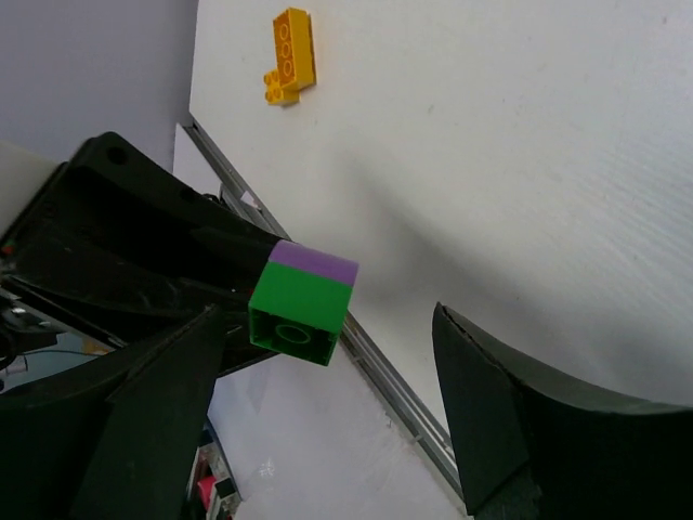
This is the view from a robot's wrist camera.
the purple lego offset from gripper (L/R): 1.5 cm to the left
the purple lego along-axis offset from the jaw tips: 1.9 cm
